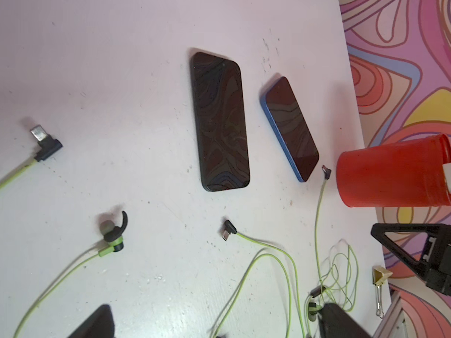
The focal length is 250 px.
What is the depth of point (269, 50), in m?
0.375
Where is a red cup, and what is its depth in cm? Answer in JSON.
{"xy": [393, 174], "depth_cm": 40.0}
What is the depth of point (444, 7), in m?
0.469
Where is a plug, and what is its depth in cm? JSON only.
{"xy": [50, 145], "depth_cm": 18.3}
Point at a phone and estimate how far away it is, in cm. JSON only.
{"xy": [217, 84], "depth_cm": 29.2}
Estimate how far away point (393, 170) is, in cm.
40.0
